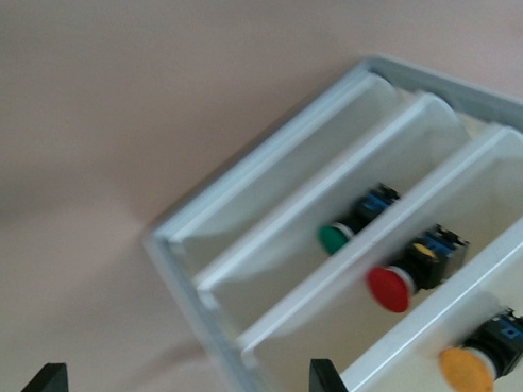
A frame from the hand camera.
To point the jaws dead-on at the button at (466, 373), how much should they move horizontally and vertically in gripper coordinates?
0.188 m right; 0.062 m down
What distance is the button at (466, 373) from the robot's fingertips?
about 0.233 m
